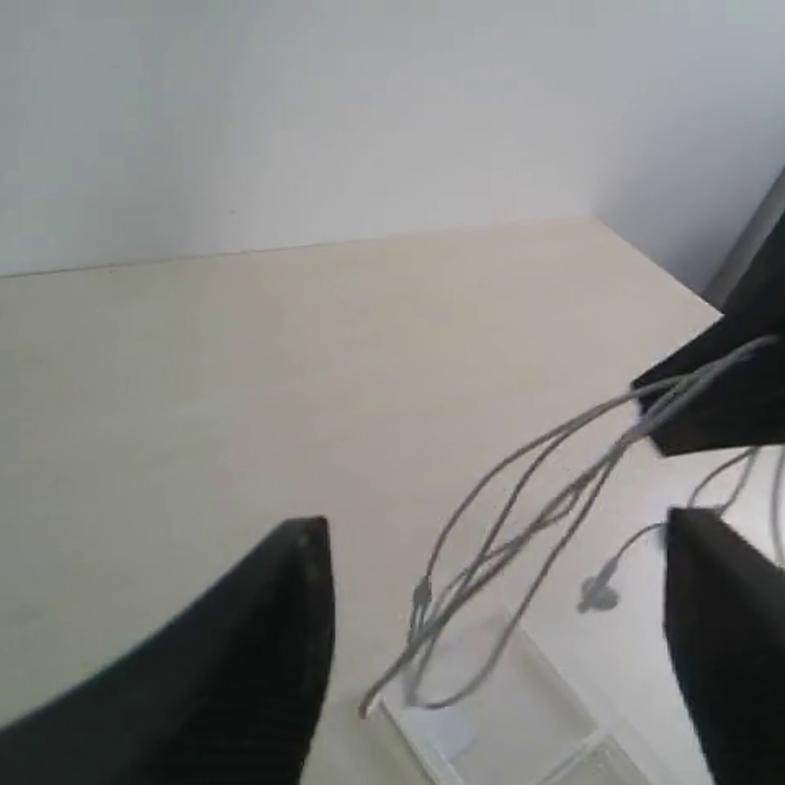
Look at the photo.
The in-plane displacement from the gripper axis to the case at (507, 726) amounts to 0.9 cm right and 27.5 cm down.
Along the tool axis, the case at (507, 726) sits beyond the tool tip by 24.5 cm.
